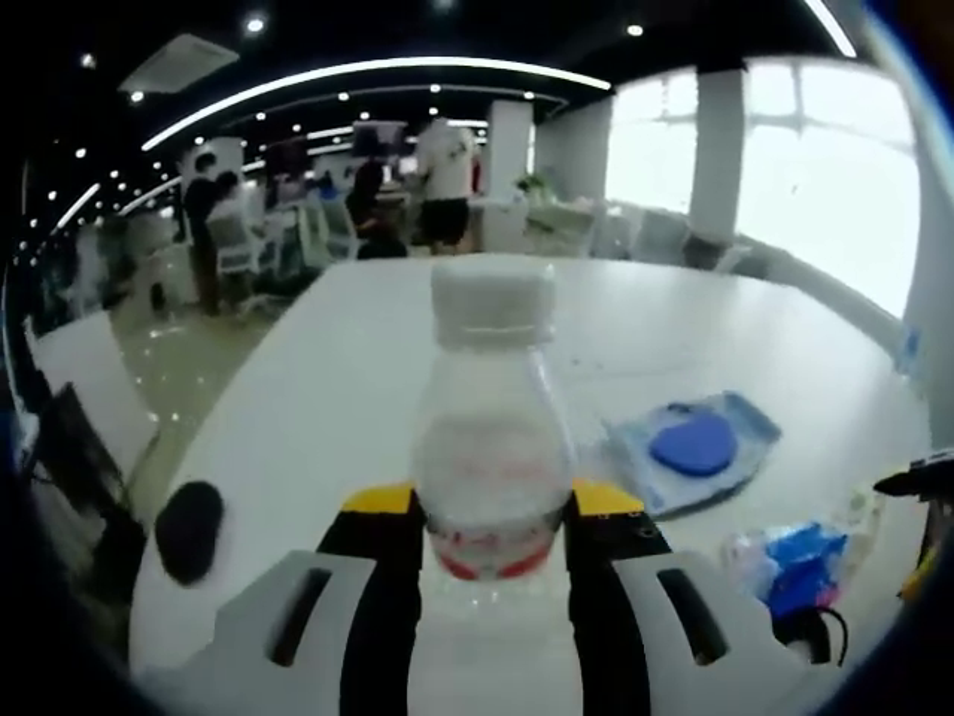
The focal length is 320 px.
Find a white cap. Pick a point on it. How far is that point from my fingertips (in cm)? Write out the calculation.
Where the fingertips would meet: pixel (483, 472), depth ≈ 12.4 cm
White cap: pixel (492, 299), depth ≈ 6.7 cm
Ahead = object depth - fingertip depth = 6.7 - 12.4 = -5.7 cm
Right of the fingertips ≈ 0.3 cm
Down from the fingertips ≈ -6.1 cm
Total distance = √(ahead² + right² + down²) = √((-5.7)² + 0.3² + (-6.1)²) = 8.4 cm
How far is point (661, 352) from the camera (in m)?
0.44
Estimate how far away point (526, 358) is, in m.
0.07
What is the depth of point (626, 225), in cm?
242.2
